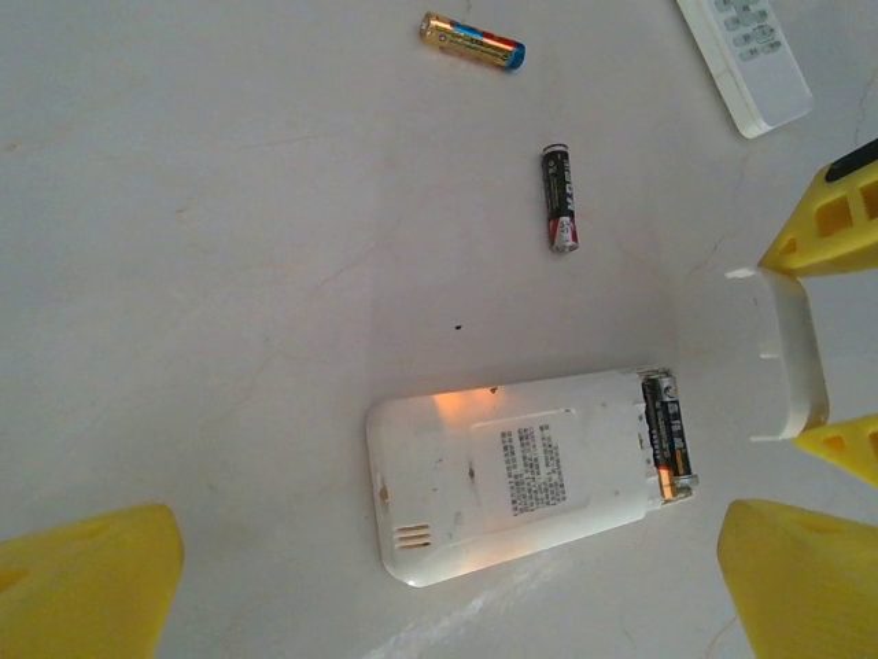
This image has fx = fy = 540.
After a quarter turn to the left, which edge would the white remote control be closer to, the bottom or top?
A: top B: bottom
A
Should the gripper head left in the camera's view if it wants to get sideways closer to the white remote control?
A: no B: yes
A
